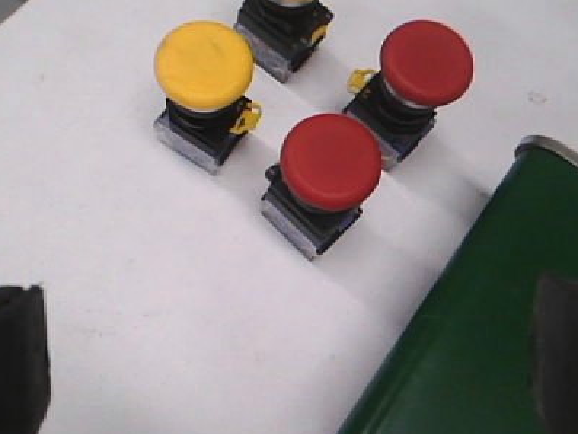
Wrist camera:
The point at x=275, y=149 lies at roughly 34.0 centimetres from the camera.
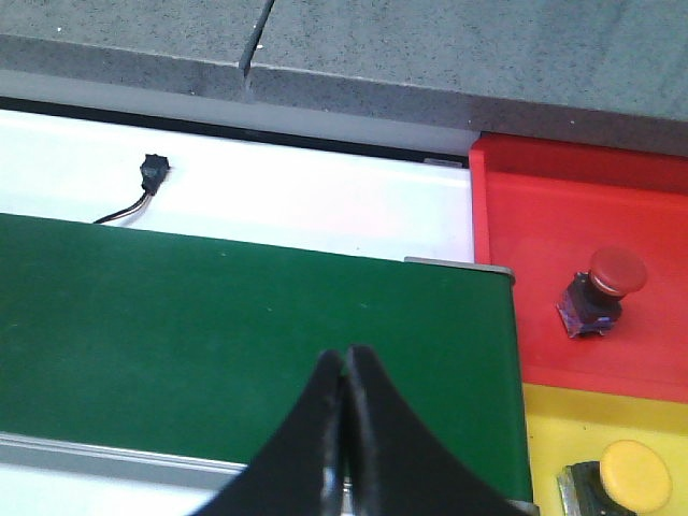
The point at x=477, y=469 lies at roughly 29.5 centimetres from the camera.
